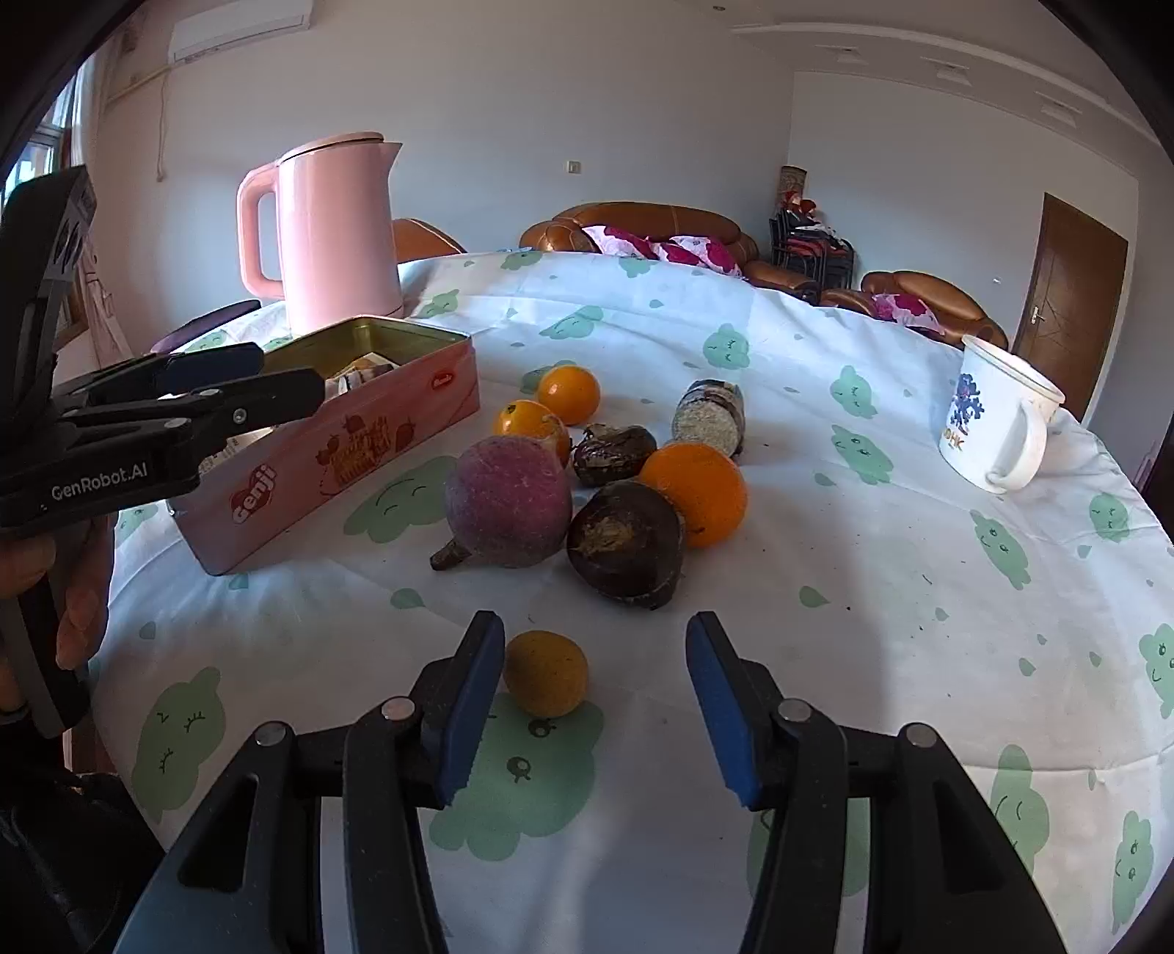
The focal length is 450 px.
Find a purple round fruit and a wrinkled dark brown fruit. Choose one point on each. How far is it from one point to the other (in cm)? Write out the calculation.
Purple round fruit: pixel (507, 492), depth ≈ 14.8 cm
Wrinkled dark brown fruit: pixel (625, 541), depth ≈ 15.3 cm
Difference across the image ≈ 4.3 cm
Depth difference = 15.3 - 14.8 = 0.5 cm
Straight-line distance = sqrt(difference across the image^2 + depth difference^2) = sqrt(4.3^2 + 0.5^2) = 4.3 cm
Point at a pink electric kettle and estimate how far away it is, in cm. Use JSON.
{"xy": [336, 246], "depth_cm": 34.4}
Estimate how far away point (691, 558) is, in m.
0.181
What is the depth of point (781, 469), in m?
0.236
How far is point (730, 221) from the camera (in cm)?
302.9
